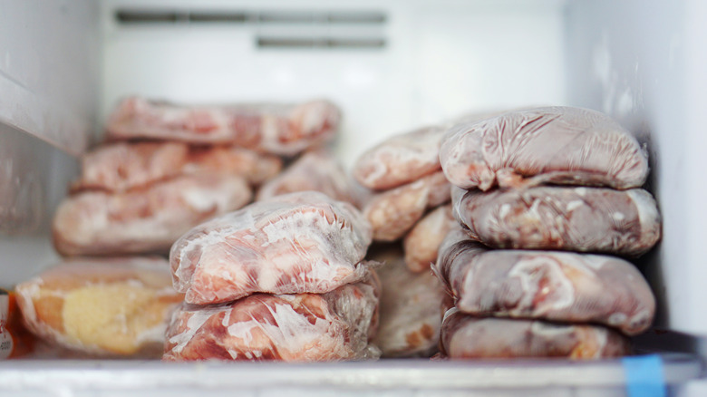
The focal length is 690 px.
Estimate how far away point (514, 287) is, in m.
0.439
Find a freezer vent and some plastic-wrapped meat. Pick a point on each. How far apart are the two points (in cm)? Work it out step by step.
Freezer vent: pixel (278, 25), depth ≈ 73.0 cm
Plastic-wrapped meat: pixel (228, 124), depth ≈ 67.0 cm
Gap across the image ≈ 11.8 cm
Depth gap = 73.0 − 67.0 = 6.0 cm
Total distance = √(gap across the image² + depth gap²) = √(11.8² + 6.0²) = 13.2 cm
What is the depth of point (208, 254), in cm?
48.7
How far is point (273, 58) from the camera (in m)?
0.732
